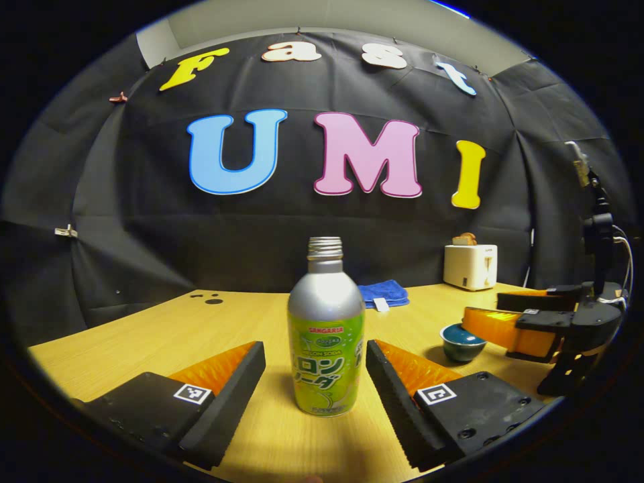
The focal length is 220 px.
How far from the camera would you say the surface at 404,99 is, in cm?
The depth is 56.0 centimeters.

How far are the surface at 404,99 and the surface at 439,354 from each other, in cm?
Roughly 82.7 centimeters in a straight line.

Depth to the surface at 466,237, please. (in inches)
I'd estimate 24.6 inches.

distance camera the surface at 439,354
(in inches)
I'd say 9.7 inches.

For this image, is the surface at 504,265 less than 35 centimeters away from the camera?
no

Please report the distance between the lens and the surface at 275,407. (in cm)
Approximately 15.9 centimeters.

